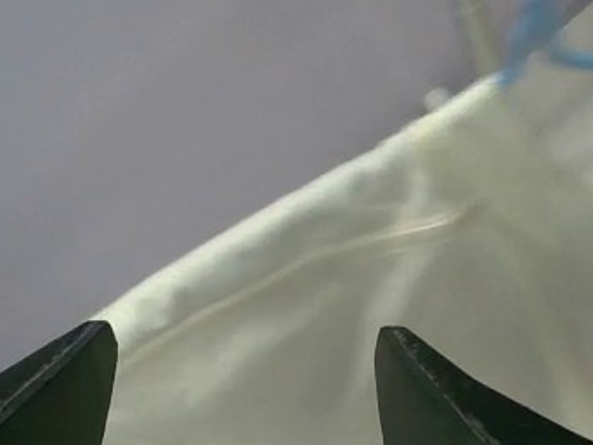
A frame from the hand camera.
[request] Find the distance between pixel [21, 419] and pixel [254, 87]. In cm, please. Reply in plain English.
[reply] distance from pixel [21, 419] to pixel [254, 87] is roughly 64.6 centimetres
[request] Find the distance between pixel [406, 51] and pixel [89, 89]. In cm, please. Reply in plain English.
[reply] distance from pixel [406, 51] to pixel [89, 89] is roughly 35.9 centimetres
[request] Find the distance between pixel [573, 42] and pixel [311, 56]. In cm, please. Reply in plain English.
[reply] distance from pixel [573, 42] to pixel [311, 56] is roughly 32.1 centimetres
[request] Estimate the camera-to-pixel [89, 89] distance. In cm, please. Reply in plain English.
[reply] The z-distance from the camera to pixel [89, 89] is 62.9 centimetres.
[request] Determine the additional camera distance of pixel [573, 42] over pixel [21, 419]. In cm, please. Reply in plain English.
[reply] Along the optical axis, pixel [573, 42] is offset behind pixel [21, 419] by 72.3 centimetres.
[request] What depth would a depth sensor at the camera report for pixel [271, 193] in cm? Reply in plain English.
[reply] From the viewpoint of this photo, pixel [271, 193] is 80.8 centimetres away.
